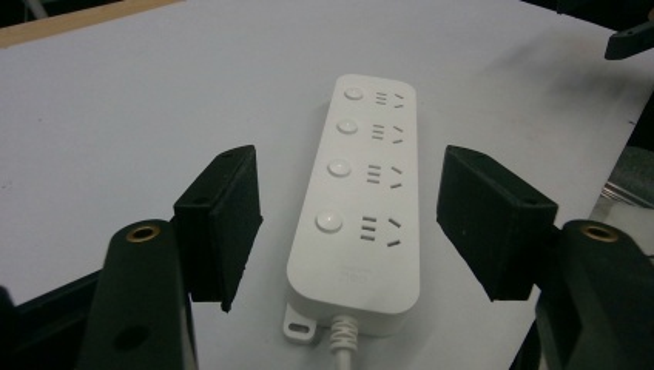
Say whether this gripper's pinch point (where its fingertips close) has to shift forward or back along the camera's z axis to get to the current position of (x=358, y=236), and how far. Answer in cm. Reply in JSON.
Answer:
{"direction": "forward", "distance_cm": 7.1}

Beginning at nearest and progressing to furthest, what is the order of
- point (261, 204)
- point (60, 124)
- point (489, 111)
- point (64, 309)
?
point (64, 309)
point (261, 204)
point (60, 124)
point (489, 111)

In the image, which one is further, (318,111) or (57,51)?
(57,51)

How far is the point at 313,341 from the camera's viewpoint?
6.82 inches

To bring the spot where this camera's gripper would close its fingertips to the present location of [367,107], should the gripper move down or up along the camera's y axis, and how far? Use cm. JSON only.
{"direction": "up", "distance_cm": 6.3}

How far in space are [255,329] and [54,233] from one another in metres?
0.142

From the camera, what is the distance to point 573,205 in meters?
0.246

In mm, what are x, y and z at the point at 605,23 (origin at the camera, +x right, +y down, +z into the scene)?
(393, -228, 470)

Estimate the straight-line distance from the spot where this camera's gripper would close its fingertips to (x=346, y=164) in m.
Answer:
0.106

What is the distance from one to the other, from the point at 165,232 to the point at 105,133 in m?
0.248

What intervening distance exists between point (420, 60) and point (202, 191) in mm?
357

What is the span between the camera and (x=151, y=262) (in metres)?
0.064

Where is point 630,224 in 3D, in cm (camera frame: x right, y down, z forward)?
(21.7, 2.8, 23.8)

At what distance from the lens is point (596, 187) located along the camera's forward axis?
0.261 meters

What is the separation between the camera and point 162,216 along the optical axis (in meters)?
0.219

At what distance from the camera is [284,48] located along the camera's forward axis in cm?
37.8

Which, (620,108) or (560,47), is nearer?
(620,108)

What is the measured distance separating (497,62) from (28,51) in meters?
0.508

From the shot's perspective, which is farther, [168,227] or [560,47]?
[560,47]

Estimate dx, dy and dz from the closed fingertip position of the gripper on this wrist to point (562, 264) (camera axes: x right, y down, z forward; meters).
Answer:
(0.038, 0.014, -0.043)

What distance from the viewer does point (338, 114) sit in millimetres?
253

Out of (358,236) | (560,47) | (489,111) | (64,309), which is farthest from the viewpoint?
(560,47)

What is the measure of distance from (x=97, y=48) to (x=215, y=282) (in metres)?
0.393

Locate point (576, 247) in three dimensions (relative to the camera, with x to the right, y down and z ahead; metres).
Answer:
(0.050, 0.012, 0.066)

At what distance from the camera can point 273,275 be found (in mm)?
197

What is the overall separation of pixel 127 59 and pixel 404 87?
285mm

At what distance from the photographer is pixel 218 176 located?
0.087 m
